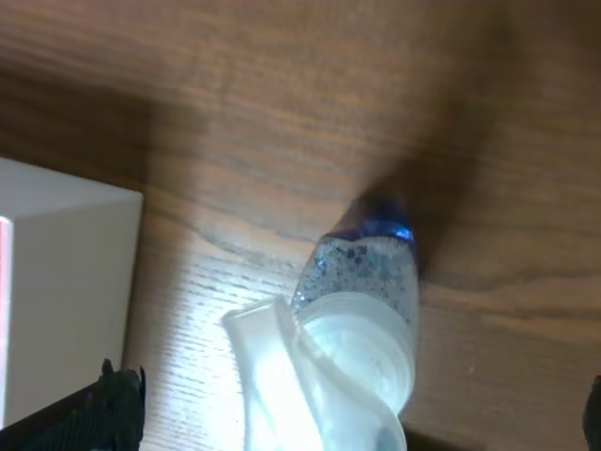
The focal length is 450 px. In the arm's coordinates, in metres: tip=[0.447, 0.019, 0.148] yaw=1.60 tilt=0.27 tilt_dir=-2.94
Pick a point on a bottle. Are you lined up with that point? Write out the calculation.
Bottle: pixel (347, 321)
Spot straight below the gripper: (362, 409)
Gap right in the picture ≈ -0.007 m
Gap up in the picture ≈ 0.006 m
Picture right, in the arm's axes = (cos(yaw), sin(yaw)) = (cos(1.60), sin(1.60)) = (-0.029, 1.000)
Picture up, in the arm's axes = (-sin(yaw), cos(yaw)) = (-1.000, -0.029)
Move = gap right × picture right + gap up × picture up = -0.007 × (-0.029, 1.000) + 0.006 × (-1.000, -0.029) = (-0.006, -0.007) m
New position = tip + move = (0.447, 0.019) + (-0.006, -0.007) = (0.441, 0.012) m
Length of the move = √((-0.006)² + (-0.007)²) = 0.009 m
Lined up (within 0.02 m)? 0.009 < 0.02, so yes
